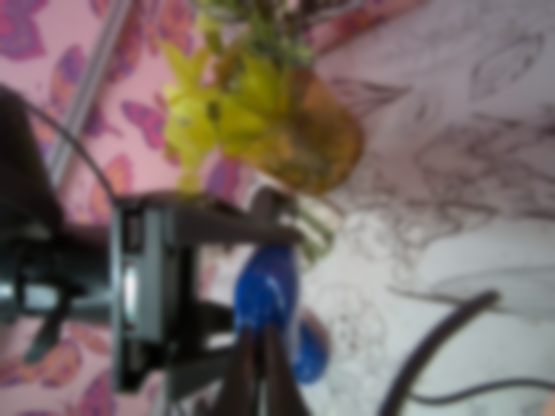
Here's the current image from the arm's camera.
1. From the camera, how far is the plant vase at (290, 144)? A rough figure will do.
The distance from the camera to the plant vase at (290, 144) comes out to 12 inches.
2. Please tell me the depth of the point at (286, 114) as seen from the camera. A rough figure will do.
The point at (286, 114) sits 11 inches from the camera.
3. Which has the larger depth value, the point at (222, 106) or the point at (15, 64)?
From the camera's viewpoint, the farther of the point at (222, 106) and the point at (15, 64) is the point at (15, 64).
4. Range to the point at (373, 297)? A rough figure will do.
In this image, the depth of the point at (373, 297) is roughly 11 inches.
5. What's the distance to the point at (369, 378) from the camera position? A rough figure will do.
From the viewpoint of this photo, the point at (369, 378) is 10 inches away.
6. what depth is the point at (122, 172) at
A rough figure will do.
From the viewpoint of this photo, the point at (122, 172) is 20 inches away.
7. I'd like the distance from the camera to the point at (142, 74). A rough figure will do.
The range from the camera to the point at (142, 74) is 20 inches.
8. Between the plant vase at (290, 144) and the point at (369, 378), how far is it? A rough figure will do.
A string stretched from the point at (369, 378) to the plant vase at (290, 144) would measure 10 inches.
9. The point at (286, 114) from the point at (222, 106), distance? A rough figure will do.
From the point at (286, 114) to the point at (222, 106) it is 3 inches.
